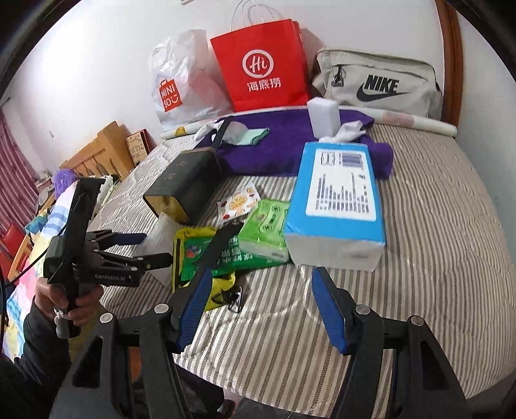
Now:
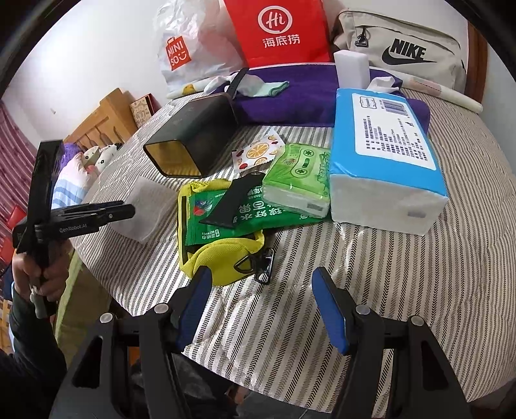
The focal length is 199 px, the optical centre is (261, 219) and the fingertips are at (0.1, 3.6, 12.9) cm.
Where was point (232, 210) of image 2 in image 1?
[216, 254]
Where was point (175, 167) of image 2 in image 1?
[170, 215]
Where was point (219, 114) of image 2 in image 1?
[206, 169]
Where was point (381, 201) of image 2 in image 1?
[327, 250]
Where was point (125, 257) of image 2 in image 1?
[130, 290]
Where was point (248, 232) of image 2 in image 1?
[225, 273]
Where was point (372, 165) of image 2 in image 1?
[317, 224]
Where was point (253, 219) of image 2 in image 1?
[232, 262]
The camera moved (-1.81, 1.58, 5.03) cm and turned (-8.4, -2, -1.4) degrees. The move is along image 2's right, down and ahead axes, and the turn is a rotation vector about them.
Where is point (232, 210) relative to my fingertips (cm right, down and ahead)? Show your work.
Same point in image 1: (216, 254)
Lens distortion: too large to triangulate
Depth ≈ 15.3 cm
Right of the camera = (x - centre x) × depth / focal length = (232 - 261) × 15.3 / 199 = -2.2 cm
Down from the camera = (y - centre y) × depth / focal length = (210 - 219) × 15.3 / 199 = -0.7 cm
Offset = (right, down, depth) - fingertips = (-2.2, -0.7, 15.3) - (0.1, 3.6, 12.9) = (-2.3, -4.3, 2.4) cm
Between the fingers? no
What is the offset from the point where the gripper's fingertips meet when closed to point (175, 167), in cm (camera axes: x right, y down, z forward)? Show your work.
Same point in image 1: (170, 215)
Lens distortion: too large to triangulate
Depth ≈ 23.2 cm
Right of the camera ≈ -11.0 cm
Down from the camera ≈ -6.7 cm
Offset = (right, down, depth) - fingertips = (-11.0, -6.7, 23.2) - (0.1, 3.6, 12.9) = (-11.1, -10.3, 10.3) cm
Between the fingers? no
